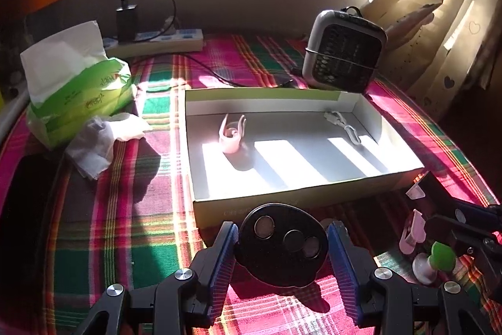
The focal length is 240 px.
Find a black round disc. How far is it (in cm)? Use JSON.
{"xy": [283, 249], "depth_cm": 11.1}
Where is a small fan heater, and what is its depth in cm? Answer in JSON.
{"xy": [343, 51], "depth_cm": 32.4}
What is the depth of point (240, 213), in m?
0.174
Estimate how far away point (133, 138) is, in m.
0.211
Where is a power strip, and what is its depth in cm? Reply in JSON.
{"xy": [158, 39], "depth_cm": 35.5}
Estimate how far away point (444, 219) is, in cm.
12.9
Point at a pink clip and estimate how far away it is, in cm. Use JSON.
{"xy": [232, 135], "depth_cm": 23.9}
